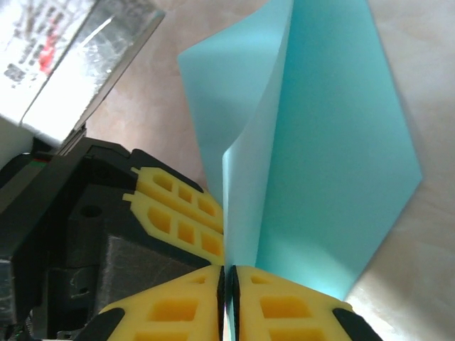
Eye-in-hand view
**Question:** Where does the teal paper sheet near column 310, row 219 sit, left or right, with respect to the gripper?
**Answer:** right

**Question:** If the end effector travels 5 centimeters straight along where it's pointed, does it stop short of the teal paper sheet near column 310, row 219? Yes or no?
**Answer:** No.

